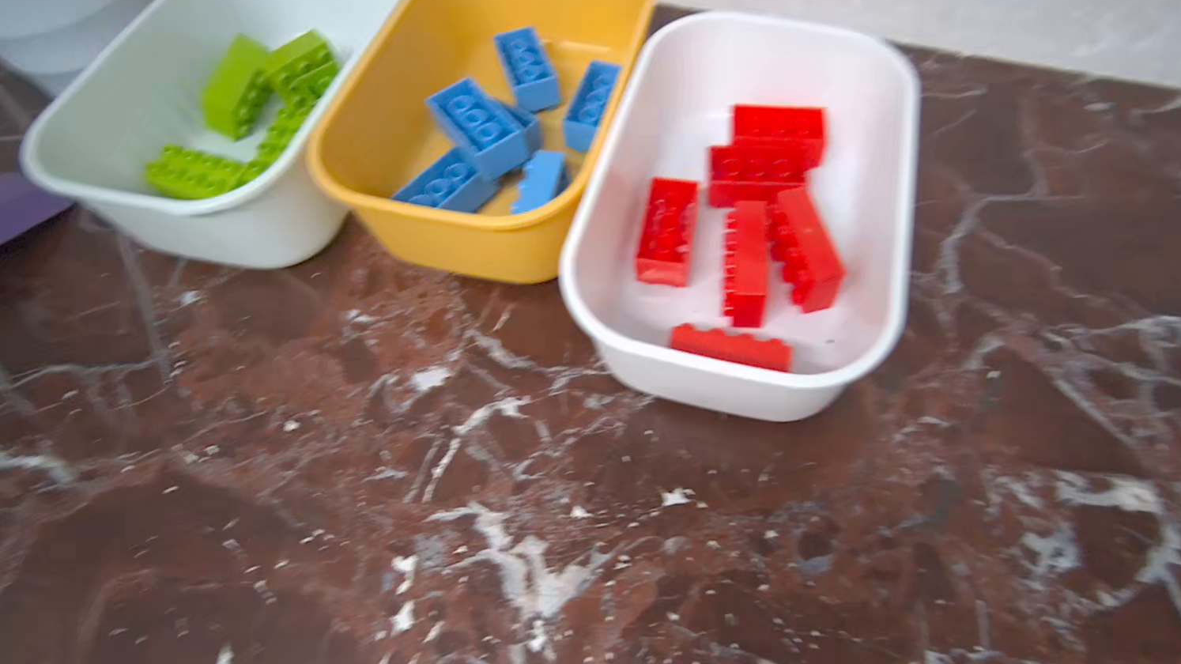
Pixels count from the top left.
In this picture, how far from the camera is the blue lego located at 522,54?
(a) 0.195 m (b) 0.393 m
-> (b) 0.393 m
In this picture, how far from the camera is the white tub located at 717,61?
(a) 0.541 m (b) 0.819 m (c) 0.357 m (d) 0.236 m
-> (c) 0.357 m
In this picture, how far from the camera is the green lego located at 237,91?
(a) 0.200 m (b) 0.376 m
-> (b) 0.376 m
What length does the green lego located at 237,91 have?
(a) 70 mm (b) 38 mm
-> (a) 70 mm
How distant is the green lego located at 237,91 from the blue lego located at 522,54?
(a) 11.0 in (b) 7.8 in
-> (b) 7.8 in
